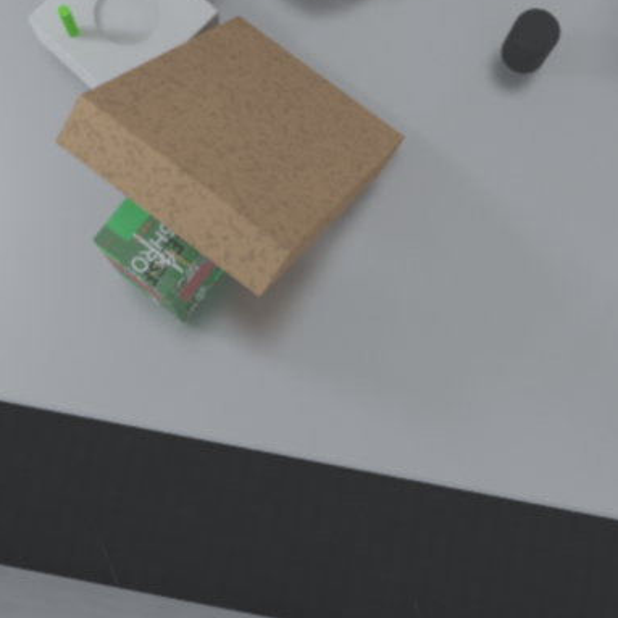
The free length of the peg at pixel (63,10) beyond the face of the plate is 32 mm.
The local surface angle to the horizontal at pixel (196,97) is 52°.
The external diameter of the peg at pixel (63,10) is 6 mm.
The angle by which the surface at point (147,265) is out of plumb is 90°.
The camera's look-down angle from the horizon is 83°.
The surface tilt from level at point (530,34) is 0°.
